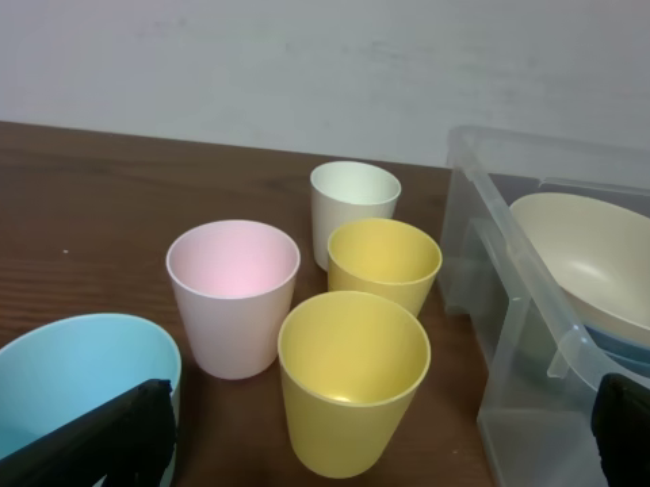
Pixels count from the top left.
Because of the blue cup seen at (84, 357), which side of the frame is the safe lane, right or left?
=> Right.
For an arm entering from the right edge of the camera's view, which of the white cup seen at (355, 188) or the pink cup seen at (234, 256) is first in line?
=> The white cup.
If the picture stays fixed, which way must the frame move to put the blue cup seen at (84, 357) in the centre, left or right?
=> Left.
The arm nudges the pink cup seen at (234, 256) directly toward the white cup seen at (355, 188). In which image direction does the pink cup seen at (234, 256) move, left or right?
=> Right.
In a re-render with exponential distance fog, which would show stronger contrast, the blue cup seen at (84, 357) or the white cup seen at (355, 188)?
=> The blue cup.
